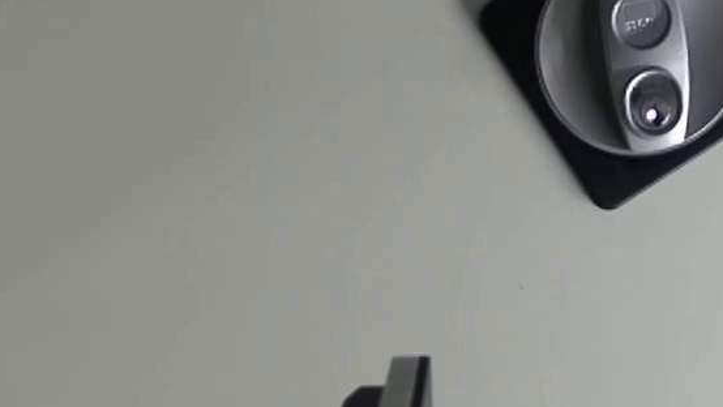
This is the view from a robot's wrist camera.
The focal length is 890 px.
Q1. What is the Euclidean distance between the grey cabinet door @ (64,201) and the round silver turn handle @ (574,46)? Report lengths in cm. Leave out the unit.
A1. 19.8

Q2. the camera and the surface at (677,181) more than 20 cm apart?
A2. Yes

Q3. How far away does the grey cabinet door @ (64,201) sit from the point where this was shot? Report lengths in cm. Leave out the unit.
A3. 35.7

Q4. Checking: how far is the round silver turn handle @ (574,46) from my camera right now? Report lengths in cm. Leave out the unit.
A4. 31.1

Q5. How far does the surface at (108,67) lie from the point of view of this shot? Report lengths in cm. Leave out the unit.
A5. 34.8

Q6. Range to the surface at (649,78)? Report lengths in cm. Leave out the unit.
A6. 29.8

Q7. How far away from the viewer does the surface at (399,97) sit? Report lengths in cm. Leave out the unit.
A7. 33.0

